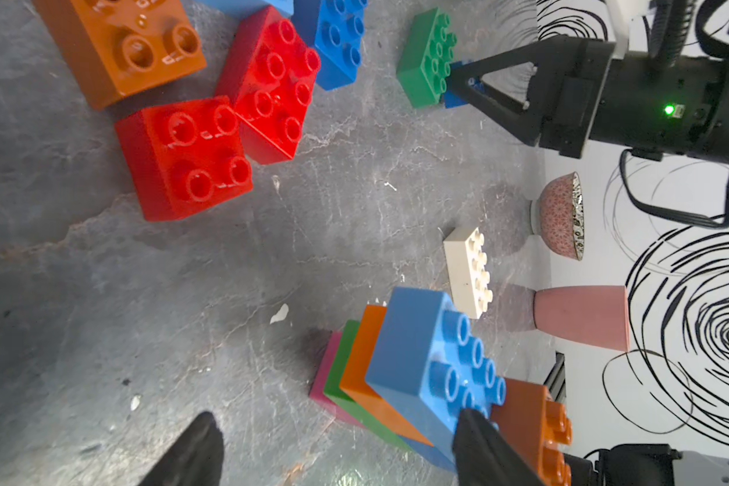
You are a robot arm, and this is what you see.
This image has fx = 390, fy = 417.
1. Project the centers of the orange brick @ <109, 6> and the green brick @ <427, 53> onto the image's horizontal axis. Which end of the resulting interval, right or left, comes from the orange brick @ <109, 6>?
Left.
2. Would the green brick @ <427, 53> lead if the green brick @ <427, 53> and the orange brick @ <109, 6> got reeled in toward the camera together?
No.
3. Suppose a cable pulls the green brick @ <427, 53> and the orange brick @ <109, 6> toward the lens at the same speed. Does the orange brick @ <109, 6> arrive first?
Yes.
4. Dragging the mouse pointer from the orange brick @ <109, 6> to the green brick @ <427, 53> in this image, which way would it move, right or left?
Right.
